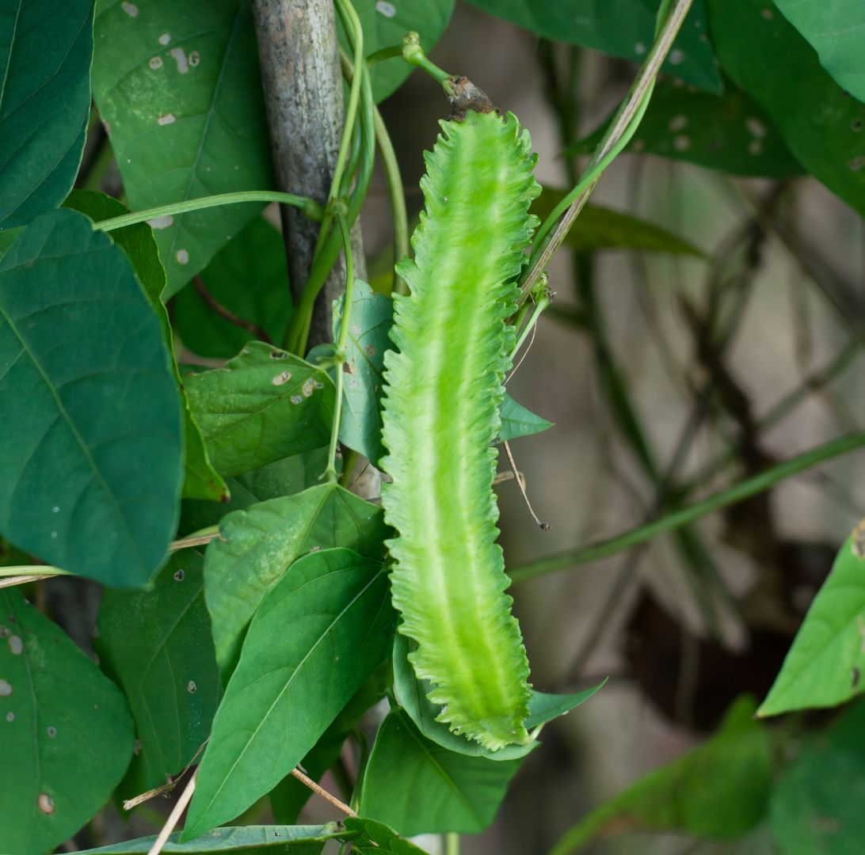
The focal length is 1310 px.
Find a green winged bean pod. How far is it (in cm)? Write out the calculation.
Location: (459, 425)
Edge pixels: (455, 728), (468, 110)
Apparent size = √((468 - 455)² + (728 - 110)²) = 618 px
True size ≈ 16.0 cm
Depth = focal length × true size / apparent size = 1310 × 16.0 / 618 = 33.9 cm
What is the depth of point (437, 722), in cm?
35.6
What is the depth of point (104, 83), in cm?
38.3
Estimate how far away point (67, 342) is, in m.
0.305
